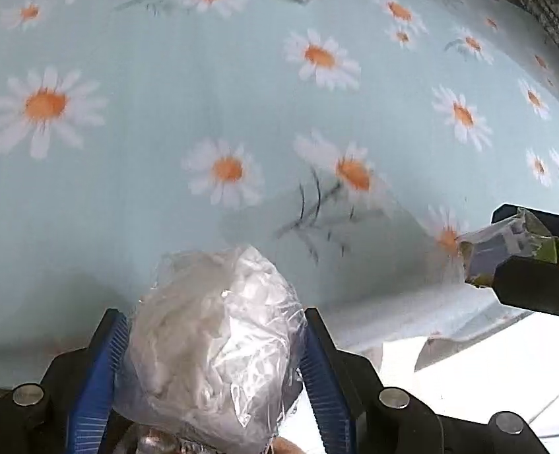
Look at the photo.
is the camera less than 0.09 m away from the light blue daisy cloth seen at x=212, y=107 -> No.
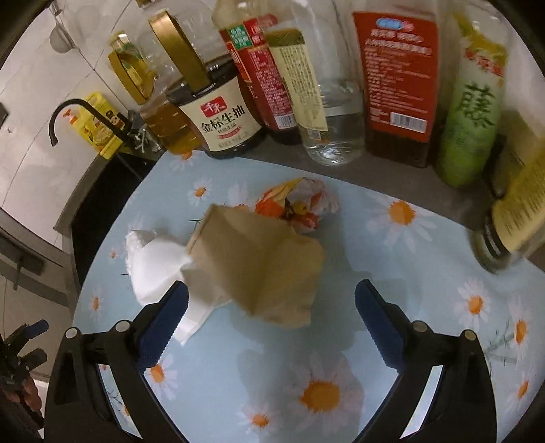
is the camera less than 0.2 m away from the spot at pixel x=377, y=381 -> Yes.
